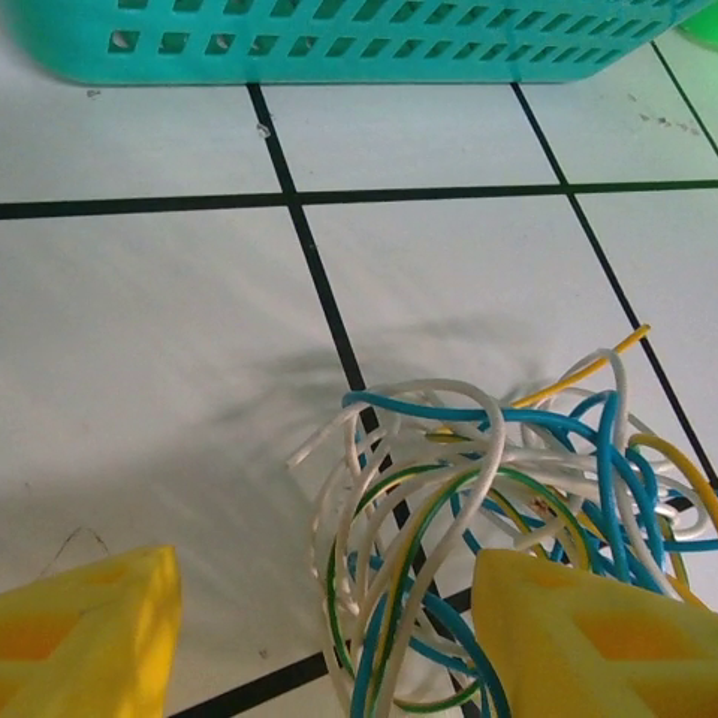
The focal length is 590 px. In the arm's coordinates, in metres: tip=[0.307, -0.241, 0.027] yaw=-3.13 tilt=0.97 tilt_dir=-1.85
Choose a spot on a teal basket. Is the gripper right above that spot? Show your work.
Teal basket: at (90, 41)
Spot straight below the gripper: (282, 588)
Offset right in the image ~ -0.052 m
Offset up in the image ~ 0.099 m
Image right, in the arm's axes = (cos(yaw), sin(yaw)) = (cos(-3.13), sin(-3.13)) = (-1.000, -0.012)
Image up, in the arm's axes = (-sin(yaw), cos(yaw)) = (0.012, -1.000)
Move = offset right * image right + offset up * image up = -0.052 * (-1.000, -0.012) + 0.099 * (0.012, -1.000) = (0.053, -0.098) m
New position = tip + move = (0.307, -0.241) + (0.053, -0.098) = (0.360, -0.339) m
Distance to move = sqrt(0.053**2 + (-0.098)**2) = 0.111 m
Lined up (within 0.02 m)? 0.111 >= 0.02, so no
